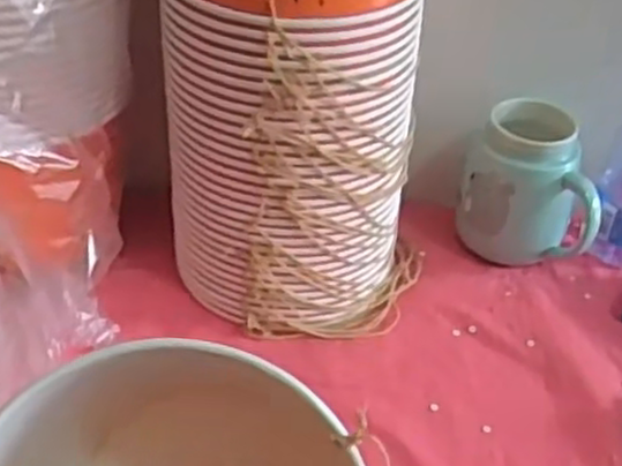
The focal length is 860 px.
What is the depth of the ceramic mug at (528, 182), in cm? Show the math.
Edges: (524, 97), (524, 266)
Actual span ~ 13.2 cm
Apparent span = 266 - 97 = 169 px
Distance = focal length * actual span / apparent span = 860 * 13.2 / 169 = 67.2 cm
